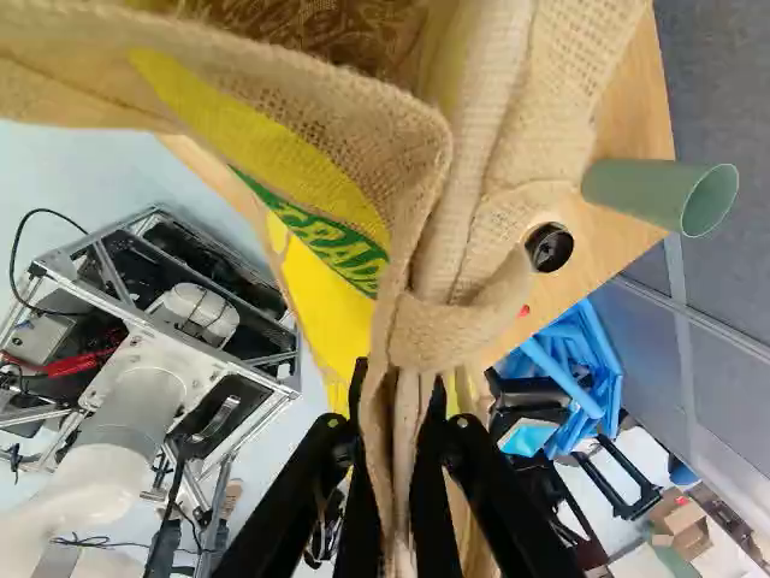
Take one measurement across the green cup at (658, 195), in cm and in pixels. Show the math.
True size ≈ 8.2 cm
Edge pixels: (657, 226), (661, 161)
Size in the image = √((661 − 657)² + (226 − 161)²) = 65 px
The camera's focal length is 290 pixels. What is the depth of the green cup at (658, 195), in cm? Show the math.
Distance from the camera = focal length × true size / size in the image = 290 × 8.2 / 65 = 36.6 cm
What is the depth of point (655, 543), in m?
4.12
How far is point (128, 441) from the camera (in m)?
0.46
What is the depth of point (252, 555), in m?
0.08
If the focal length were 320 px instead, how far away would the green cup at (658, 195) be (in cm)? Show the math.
Distance from the camera = focal length × true size / size in the image = 320 × 8.2 / 65 = 40.4 cm
